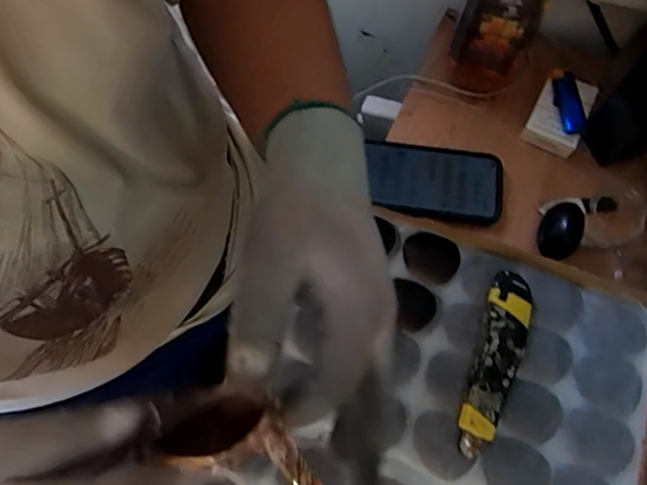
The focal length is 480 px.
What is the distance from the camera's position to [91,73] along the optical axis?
0.714 feet

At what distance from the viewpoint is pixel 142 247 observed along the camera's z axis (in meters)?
0.306

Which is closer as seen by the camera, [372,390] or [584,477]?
[372,390]

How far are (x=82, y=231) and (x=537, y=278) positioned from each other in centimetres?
38.6

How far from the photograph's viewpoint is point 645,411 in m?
0.408

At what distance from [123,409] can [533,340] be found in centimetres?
35.4

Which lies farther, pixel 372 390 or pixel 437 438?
pixel 437 438

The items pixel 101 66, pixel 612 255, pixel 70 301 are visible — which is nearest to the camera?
pixel 101 66

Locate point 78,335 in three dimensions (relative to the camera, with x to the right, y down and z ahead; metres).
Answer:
(-0.156, 0.059, 0.307)

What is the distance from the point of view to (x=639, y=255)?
1.634 ft

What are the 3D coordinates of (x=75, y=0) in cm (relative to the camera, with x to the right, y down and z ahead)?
(-10.0, -9.8, 19.4)

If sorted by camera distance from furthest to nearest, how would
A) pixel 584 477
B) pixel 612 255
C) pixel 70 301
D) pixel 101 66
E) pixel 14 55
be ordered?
1. pixel 612 255
2. pixel 584 477
3. pixel 70 301
4. pixel 101 66
5. pixel 14 55

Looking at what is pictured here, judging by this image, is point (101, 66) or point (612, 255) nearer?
point (101, 66)

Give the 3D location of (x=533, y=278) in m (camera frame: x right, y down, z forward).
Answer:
(0.198, 0.034, 0.453)

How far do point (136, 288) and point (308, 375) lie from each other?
6.10 inches

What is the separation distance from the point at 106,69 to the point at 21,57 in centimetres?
3.4

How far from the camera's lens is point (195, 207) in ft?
1.086

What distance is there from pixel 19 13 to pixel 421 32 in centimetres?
60.0

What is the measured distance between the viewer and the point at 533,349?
435 mm

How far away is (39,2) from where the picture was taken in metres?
0.186

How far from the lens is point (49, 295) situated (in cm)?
28.1

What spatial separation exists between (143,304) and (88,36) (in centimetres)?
17.9

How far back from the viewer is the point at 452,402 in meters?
0.413
